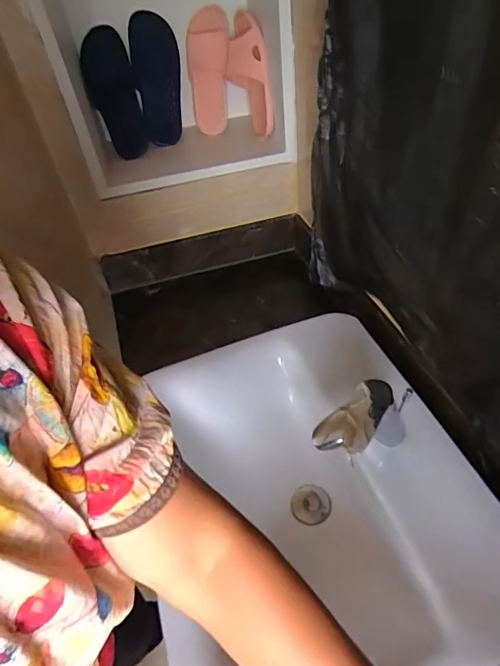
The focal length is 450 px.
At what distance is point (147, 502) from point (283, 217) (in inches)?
36.96

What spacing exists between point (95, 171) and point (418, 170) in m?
0.69

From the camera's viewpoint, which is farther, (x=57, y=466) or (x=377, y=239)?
(x=377, y=239)

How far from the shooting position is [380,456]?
25.85 inches

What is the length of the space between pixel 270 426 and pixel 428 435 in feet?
0.87

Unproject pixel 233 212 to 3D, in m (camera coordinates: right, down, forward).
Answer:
(-0.041, -0.301, 1.096)

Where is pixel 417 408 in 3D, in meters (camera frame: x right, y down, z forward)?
(0.255, 0.114, 0.676)

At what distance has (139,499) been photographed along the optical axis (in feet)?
0.94

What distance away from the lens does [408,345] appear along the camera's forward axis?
76.5cm

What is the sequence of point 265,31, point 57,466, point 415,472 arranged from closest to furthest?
1. point 57,466
2. point 415,472
3. point 265,31

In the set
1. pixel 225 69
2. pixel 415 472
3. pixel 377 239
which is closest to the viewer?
pixel 415 472

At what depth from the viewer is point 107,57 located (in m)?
1.00

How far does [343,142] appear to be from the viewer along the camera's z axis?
69.2cm

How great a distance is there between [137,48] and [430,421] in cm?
105.2

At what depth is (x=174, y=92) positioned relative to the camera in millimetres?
1094

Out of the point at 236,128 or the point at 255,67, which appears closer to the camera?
the point at 255,67

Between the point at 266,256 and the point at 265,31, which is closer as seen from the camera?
the point at 265,31

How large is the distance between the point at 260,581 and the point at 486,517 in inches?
14.88

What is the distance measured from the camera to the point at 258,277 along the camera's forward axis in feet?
3.73

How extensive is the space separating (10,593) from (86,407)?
3.63 inches

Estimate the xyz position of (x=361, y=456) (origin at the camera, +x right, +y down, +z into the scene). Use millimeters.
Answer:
(167, 184, 671)

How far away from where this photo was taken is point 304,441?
2.532 feet

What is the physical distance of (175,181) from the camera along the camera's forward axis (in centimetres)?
100.4
